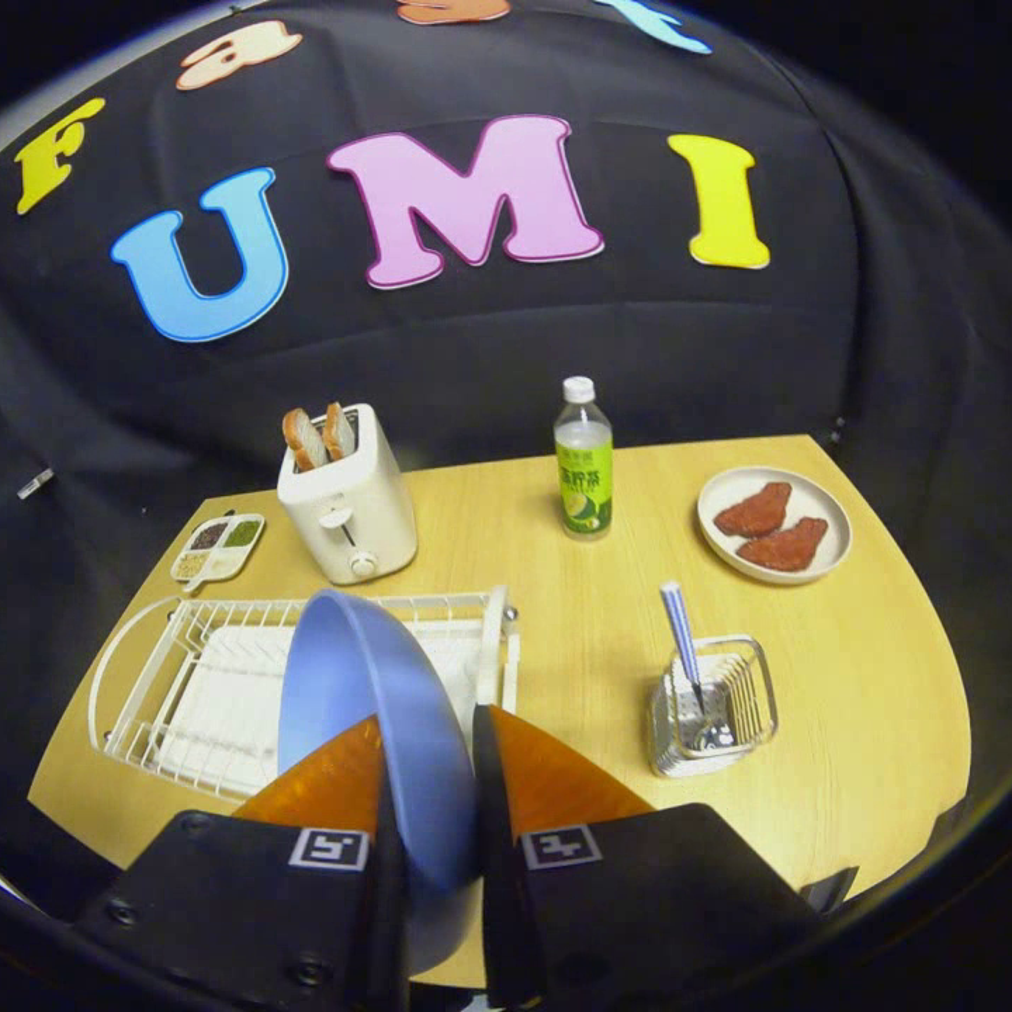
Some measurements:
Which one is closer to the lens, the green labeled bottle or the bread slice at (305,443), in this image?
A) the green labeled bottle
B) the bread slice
A
